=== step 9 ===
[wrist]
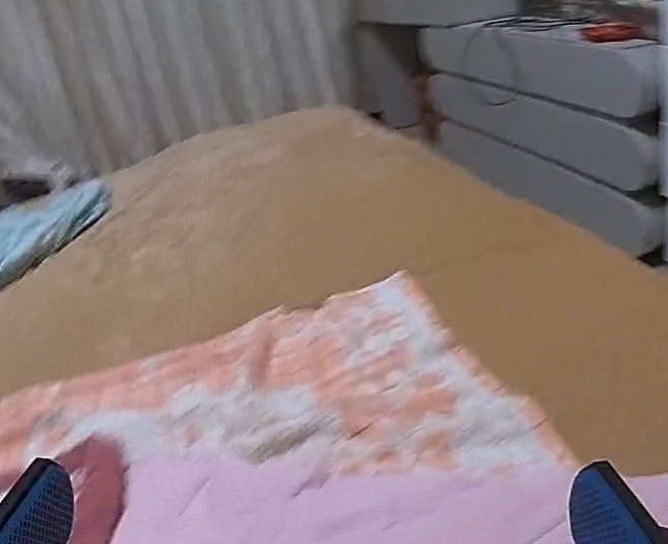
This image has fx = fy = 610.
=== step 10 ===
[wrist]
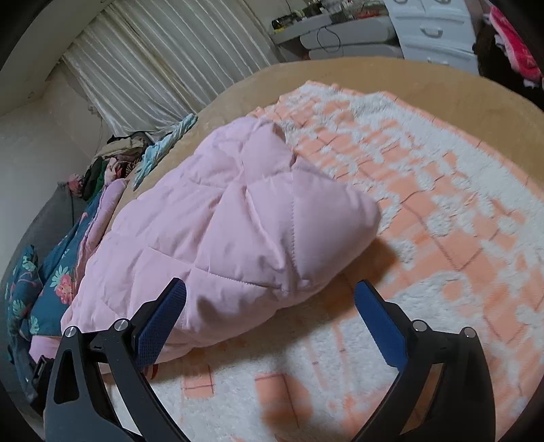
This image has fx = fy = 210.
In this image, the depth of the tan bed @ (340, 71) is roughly 43.4 centimetres.
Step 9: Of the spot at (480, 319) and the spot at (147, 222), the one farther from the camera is the spot at (147, 222).
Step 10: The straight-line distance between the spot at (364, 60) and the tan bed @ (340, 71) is 11.0 centimetres.
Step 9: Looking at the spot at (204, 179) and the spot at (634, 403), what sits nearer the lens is the spot at (634, 403).
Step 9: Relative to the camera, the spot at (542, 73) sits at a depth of 161.6 centimetres.
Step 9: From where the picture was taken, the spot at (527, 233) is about 81.0 centimetres away.
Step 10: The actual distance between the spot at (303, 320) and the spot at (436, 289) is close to 10.0 centimetres.
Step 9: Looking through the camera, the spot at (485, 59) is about 186.6 centimetres away.
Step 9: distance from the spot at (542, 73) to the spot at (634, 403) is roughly 136.2 centimetres
